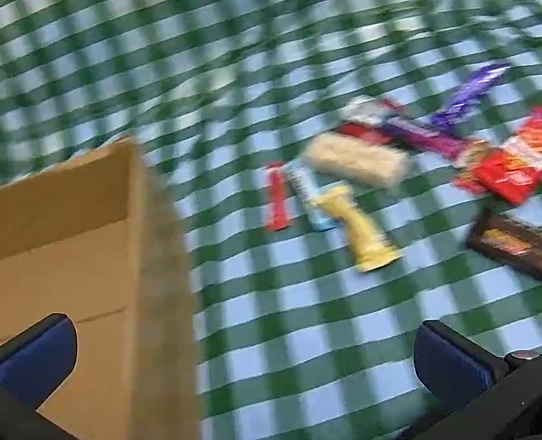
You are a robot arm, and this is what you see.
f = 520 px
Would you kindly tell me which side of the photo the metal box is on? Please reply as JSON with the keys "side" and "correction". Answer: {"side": "left", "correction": "The box appears to be made of cardboard, not metal."}
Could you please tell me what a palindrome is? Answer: A palindrome is a word or phrase that reads the same forwards and backwards, such as "level".
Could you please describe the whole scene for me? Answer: A cardboard box stands at the left on a green and white checked cloth. To the right lies a loose scatter of small items in red, blue, yellow, beige, purple and dark brown, several of which look like wrapped snacks. Two dark blue gripper tips reach in from the lower corners, and the picture is somewhat blurry.
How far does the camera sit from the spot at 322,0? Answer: 72.6 centimeters
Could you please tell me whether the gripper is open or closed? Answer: The gripper is open, with its two tips spread wide apart.
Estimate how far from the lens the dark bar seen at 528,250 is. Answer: 42.3 centimeters
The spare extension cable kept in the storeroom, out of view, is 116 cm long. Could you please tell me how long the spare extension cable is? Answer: It is 116 cm long.
